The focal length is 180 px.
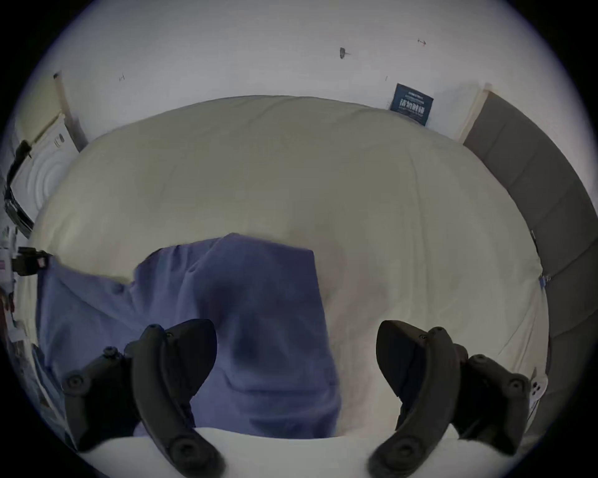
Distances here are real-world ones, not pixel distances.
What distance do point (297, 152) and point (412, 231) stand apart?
0.653 ft

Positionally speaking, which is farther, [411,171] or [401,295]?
[411,171]

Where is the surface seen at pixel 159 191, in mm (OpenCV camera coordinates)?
(-203, -70, 200)

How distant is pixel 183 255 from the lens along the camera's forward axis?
152 mm

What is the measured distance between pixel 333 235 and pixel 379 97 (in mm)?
667

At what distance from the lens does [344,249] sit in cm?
16.9

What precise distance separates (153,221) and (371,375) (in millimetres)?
284

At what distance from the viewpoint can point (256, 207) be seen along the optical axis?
7.49 inches

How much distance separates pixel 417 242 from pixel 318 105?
444 millimetres

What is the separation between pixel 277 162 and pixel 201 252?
160mm

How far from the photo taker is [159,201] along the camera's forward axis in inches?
7.49

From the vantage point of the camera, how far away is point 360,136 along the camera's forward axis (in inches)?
11.93

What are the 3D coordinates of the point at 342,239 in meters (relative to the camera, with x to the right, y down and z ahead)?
(0.044, 0.000, 0.175)

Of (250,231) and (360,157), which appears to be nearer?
(250,231)

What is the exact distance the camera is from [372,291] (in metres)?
0.149

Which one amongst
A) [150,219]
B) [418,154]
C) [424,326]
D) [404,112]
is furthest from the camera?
[404,112]

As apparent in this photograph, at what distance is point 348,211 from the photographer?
194 mm

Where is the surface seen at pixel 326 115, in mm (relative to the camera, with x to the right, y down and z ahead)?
(67, -302, 359)

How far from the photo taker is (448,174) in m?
0.271

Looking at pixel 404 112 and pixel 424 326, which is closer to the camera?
pixel 424 326

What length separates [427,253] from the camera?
0.560ft

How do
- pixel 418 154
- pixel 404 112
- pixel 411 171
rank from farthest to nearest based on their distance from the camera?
pixel 404 112, pixel 418 154, pixel 411 171

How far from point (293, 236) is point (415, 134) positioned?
0.470 m
